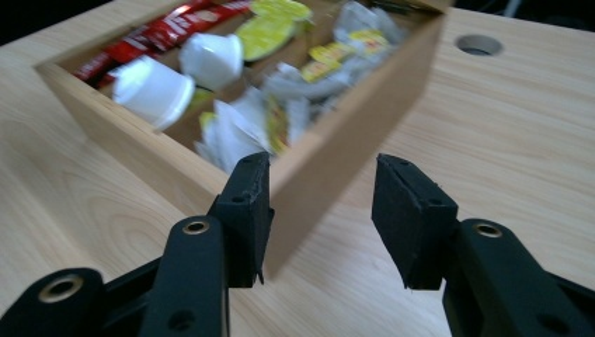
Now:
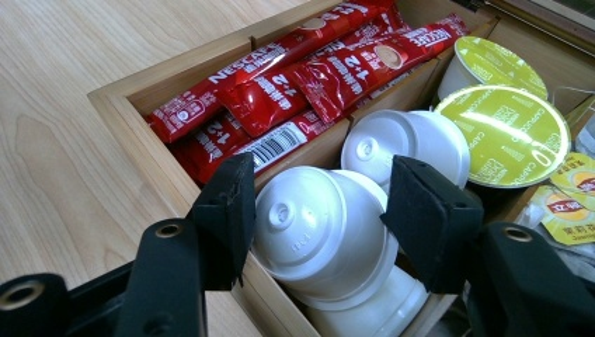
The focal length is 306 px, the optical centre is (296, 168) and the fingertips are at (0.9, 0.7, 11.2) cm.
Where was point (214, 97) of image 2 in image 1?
[104, 55]
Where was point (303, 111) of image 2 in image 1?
[154, 49]
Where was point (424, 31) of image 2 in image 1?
[234, 2]
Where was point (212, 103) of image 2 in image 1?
[104, 57]
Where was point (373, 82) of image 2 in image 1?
[195, 28]
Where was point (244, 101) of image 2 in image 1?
[118, 50]
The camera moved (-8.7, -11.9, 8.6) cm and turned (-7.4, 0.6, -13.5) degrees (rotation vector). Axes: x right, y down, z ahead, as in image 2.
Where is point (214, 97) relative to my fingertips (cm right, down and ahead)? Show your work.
Same point in image 1: (104, 55)
Lens distortion: small
Corrected for the turn = (104, 55) rotated by (7.4, -0.6, 13.5) degrees = (125, -40)
Disparity in y = -40 − 97 = -137 px
Pixels from centre = -40 − 168 = -208 px
Depth = (focal length × move down − pixels from centre × move ahead) / disparity = (306 × (-11.9) − (-208) × 8.6) / (-137) = (-3641.4 − (-1788.8)) / (-137) = -1852.6 / (-137) = 13.5 cm
Right of the camera = (x − centre x) × depth / focal length = (214 − 296) × 13.5 / 306 = -3.6 cm
Down from the camera = (y − centre y) × depth / focal length = (97 − 168) × 13.5 / 306 = -3.1 cm
From the fingertips = (right, down, depth) − fingertips = (-3.6, -3.1, 13.5) − (0.9, 0.7, 11.2) = (-4.5, -3.8, 2.3) cm
Between the fingers? no
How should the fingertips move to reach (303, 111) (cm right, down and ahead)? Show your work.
Same point in image 1: (154, 49)
Lens distortion: small
Corrected for the turn = (154, 49) rotated by (7.4, -0.6, 13.5) degrees = (179, -33)
Disparity in y = -33 − 111 = -144 px
Pixels from centre = -33 − 168 = -201 px
Depth = (focal length × move down − pixels from centre × move ahead) / disparity = (306 × (-11.9) − (-201) × 8.6) / (-144) = (-3641.4 − (-1728.6)) / (-144) = -1912.8 / (-144) = 13.3 cm
Right of the camera = (x − centre x) × depth / focal length = (303 − 296) × 13.3 / 306 = 0.3 cm
Down from the camera = (y − centre y) × depth / focal length = (111 − 168) × 13.3 / 306 = -2.5 cm
From the fingertips = (right, down, depth) − fingertips = (0.3, -2.5, 13.3) − (0.9, 0.7, 11.2) = (-0.6, -3.2, 2.1) cm
Between the fingers? no
